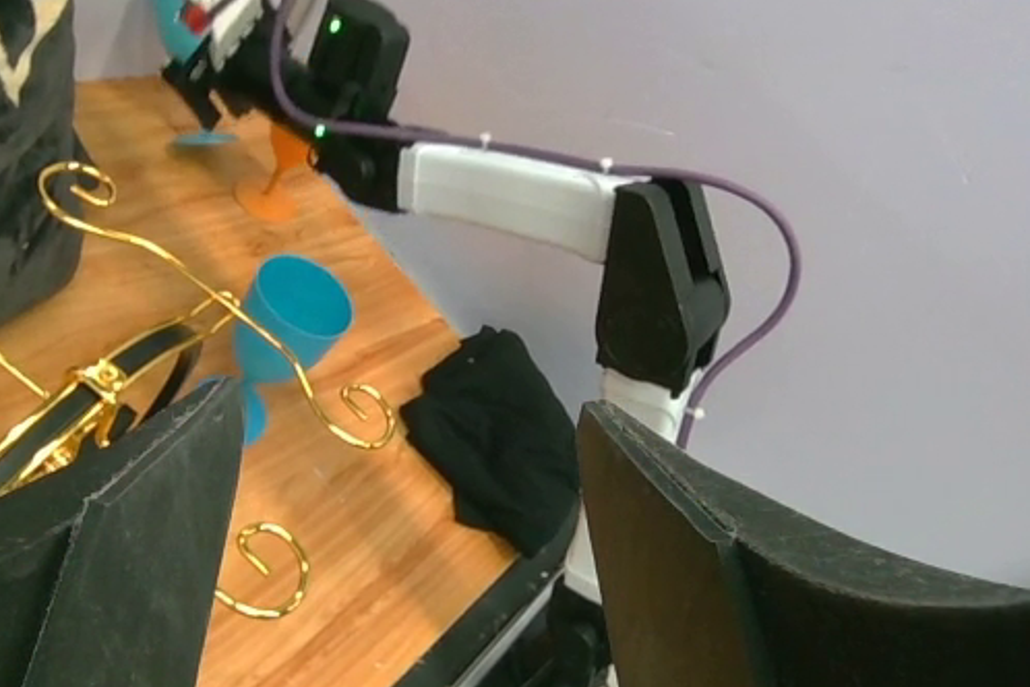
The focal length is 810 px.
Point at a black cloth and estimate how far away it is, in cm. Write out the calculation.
Position in the image: (491, 425)
Endpoints: (445, 358), (553, 532)
Span in pixels = √((553 - 445)² + (532 - 358)²) = 205 px
Physical span ≈ 21.7 cm
Distance = focal length · physical span / span in pixels = 810 · 21.7 / 205 = 85.7 cm
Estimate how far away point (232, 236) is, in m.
0.875
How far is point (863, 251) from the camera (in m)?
0.735
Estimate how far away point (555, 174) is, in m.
0.541
